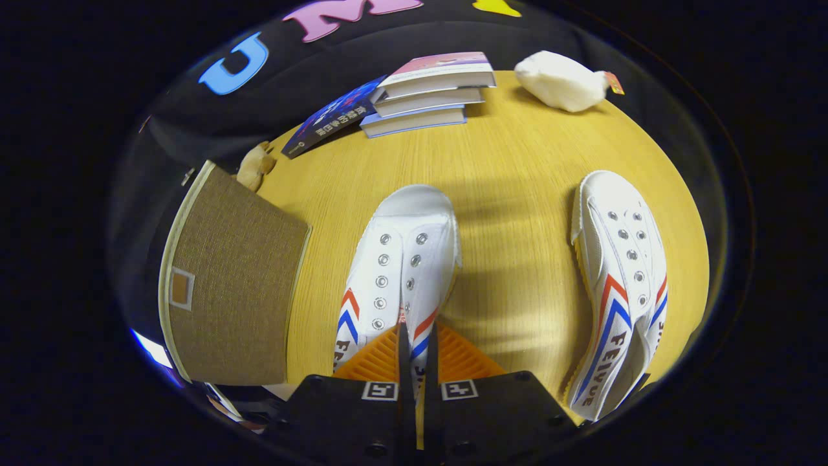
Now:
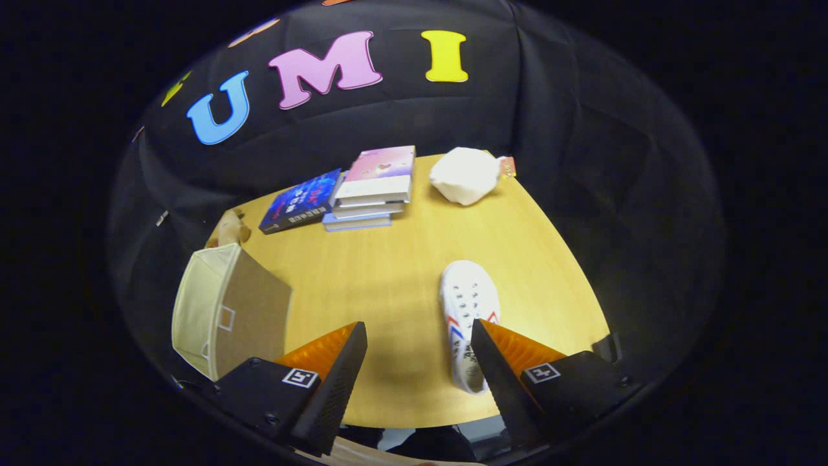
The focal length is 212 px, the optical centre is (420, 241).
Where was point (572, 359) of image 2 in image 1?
on the gripper
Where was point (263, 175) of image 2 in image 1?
[293, 105]
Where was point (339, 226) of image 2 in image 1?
[386, 128]
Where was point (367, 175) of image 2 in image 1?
[425, 67]
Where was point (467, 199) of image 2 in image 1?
[574, 103]
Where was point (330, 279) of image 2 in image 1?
[367, 199]
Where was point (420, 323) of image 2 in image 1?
[537, 282]
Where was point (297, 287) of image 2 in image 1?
[316, 223]
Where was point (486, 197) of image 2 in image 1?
[592, 109]
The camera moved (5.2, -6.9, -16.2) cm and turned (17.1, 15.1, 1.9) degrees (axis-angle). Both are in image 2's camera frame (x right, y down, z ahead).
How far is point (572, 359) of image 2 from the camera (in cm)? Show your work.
In image 1: it moves with the camera, so can't triangulate
Depth ≈ 6.1 cm
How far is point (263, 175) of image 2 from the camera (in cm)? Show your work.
In image 1: (293, 105)
Lens distortion: too large to triangulate
Depth ≈ 64.9 cm
